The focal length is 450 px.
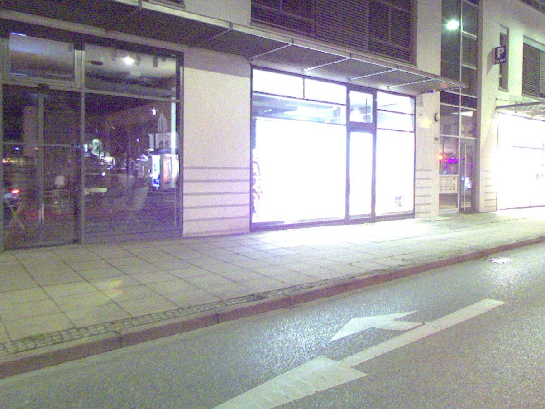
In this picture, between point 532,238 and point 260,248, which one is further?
point 532,238

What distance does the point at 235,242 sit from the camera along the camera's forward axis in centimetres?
833

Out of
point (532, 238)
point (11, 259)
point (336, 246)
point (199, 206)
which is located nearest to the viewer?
point (11, 259)

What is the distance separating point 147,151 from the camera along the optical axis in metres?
12.1

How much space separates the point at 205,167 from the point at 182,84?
161 centimetres

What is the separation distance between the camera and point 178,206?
8.72 meters

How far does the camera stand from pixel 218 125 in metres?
9.10

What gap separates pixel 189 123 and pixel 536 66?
17.0 meters

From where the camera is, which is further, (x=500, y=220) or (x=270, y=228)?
(x=500, y=220)

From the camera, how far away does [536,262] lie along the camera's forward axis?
7715 mm

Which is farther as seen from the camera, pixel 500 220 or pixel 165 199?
pixel 500 220

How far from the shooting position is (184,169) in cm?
864

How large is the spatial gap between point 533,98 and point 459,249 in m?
13.2

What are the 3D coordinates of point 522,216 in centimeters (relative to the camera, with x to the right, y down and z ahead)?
(793, 37, 1431)

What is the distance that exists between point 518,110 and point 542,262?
1158cm

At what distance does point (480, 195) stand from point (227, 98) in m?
10.8

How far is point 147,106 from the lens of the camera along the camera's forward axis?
12243 mm

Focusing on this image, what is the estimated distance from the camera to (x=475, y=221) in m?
12.7

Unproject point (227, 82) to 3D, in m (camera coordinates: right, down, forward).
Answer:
(-0.94, -2.42, 9.16)

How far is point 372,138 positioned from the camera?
12150 mm

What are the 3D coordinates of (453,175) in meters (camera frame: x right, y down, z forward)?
(6.05, -0.94, 14.94)

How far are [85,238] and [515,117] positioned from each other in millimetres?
17695

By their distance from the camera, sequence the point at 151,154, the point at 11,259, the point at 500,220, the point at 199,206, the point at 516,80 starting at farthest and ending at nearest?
the point at 516,80, the point at 500,220, the point at 151,154, the point at 199,206, the point at 11,259
